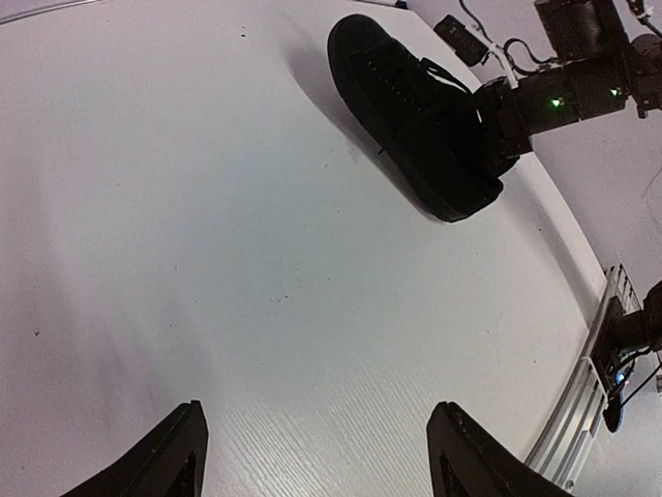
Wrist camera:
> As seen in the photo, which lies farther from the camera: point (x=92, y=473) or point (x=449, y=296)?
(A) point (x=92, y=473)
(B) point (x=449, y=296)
B
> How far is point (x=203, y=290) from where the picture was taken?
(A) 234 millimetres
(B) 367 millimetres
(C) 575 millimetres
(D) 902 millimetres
A
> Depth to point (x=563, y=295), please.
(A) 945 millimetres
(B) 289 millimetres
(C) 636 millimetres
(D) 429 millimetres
D
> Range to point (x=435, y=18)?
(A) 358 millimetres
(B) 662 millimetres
B
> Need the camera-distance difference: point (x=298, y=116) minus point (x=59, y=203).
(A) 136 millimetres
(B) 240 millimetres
A
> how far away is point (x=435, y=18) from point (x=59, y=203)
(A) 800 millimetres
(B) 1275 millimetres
A
